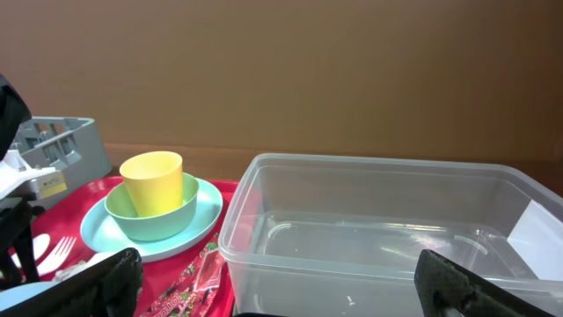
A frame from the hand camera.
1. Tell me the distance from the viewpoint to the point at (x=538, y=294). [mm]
Approximately 187 mm.
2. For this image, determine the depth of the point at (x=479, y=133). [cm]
Approximately 56.3 cm.
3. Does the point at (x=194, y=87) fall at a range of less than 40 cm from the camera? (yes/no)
No.
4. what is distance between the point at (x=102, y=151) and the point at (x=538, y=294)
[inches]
Approximately 23.3 in.
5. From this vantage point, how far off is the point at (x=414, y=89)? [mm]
Approximately 540 mm.
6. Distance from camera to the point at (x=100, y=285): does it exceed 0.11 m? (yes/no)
No.
